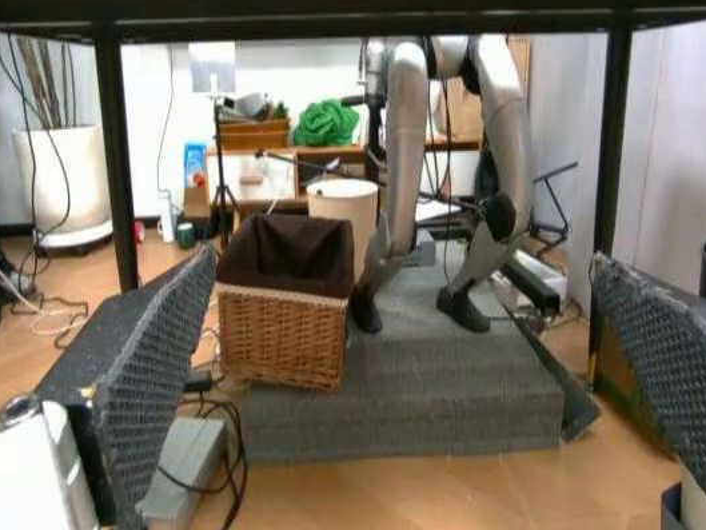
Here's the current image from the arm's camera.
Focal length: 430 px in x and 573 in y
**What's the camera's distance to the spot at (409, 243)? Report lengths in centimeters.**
about 110.2 centimeters

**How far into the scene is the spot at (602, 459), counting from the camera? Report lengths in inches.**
about 39.8 inches

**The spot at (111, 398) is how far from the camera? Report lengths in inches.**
about 2.9 inches

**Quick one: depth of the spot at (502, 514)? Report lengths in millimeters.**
about 902 millimeters

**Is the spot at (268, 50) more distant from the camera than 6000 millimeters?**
no

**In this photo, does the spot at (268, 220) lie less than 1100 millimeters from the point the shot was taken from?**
no

